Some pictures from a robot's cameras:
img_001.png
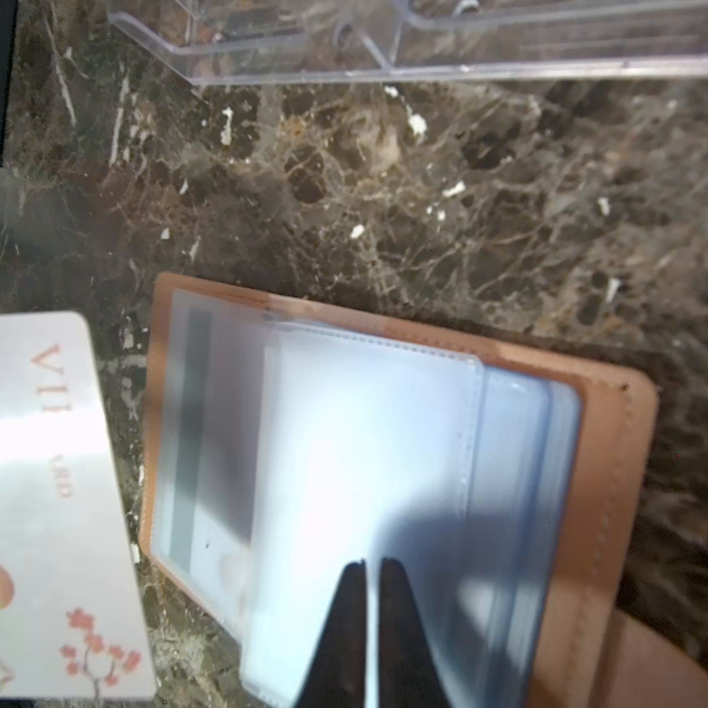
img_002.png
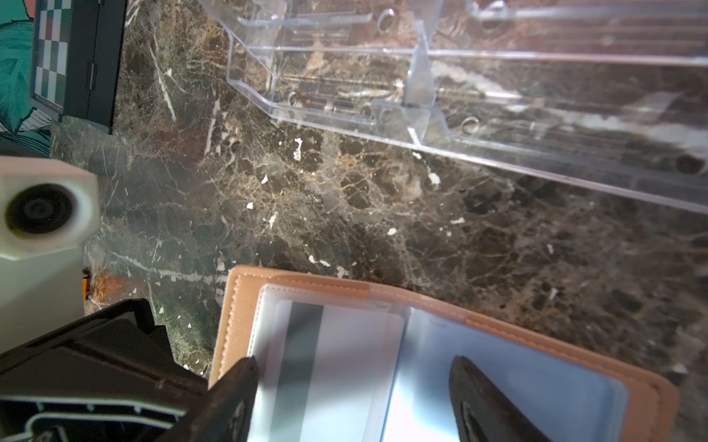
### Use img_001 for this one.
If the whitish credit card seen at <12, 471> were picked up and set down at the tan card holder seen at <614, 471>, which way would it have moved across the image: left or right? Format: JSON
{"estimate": "right"}

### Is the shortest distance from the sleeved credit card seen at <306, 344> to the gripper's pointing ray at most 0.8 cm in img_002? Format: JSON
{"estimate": false}

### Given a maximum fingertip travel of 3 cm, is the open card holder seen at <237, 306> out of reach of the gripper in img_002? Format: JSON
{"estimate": true}

